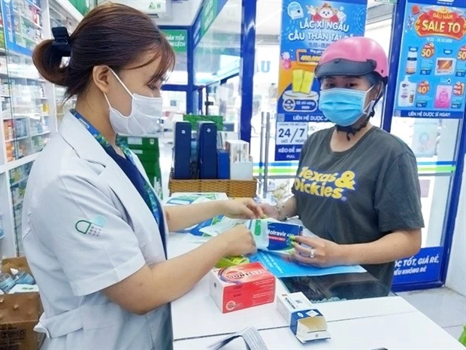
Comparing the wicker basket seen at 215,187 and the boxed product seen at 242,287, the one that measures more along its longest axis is the wicker basket.
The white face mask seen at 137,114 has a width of 0.18 metres.
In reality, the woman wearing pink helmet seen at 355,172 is 0.47 metres wide.
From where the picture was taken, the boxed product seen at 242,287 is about 1.14 metres away.
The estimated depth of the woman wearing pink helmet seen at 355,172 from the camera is 1.45 metres.
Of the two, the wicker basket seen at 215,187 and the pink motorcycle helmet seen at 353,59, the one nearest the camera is the pink motorcycle helmet.
